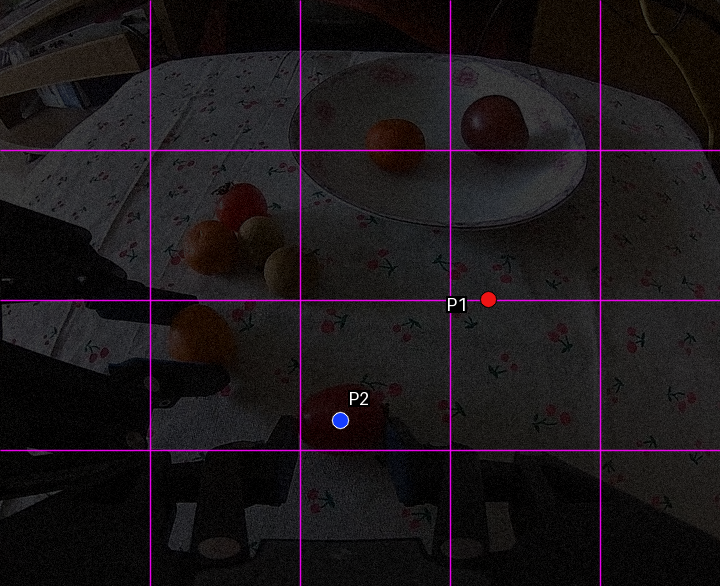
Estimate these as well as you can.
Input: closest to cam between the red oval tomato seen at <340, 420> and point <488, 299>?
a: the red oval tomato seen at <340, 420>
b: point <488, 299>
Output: a
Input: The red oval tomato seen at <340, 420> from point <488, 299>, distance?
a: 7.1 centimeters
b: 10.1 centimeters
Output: b
